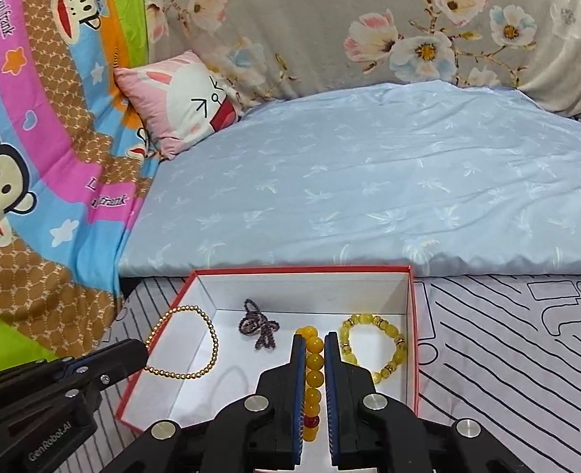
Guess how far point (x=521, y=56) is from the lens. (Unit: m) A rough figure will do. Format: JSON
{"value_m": 0.64}
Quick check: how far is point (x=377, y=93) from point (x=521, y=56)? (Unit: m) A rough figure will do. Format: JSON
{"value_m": 0.54}
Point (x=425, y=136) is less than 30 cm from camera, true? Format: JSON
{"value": false}
